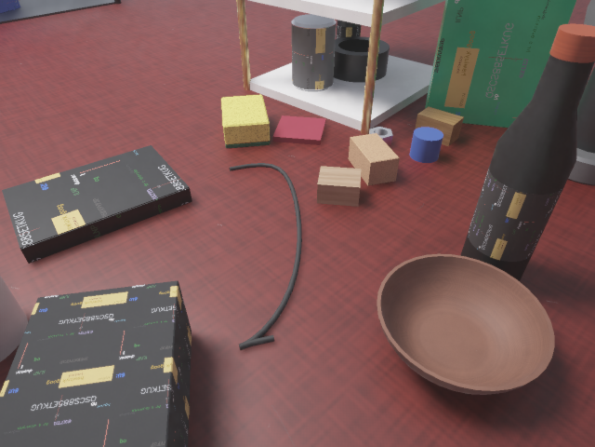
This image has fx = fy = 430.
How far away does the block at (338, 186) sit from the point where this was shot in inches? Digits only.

20.0

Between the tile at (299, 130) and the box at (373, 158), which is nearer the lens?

box

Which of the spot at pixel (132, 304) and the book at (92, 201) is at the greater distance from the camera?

book at (92, 201)

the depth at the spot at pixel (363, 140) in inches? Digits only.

22.7

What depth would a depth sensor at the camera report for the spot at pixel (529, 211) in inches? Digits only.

14.0

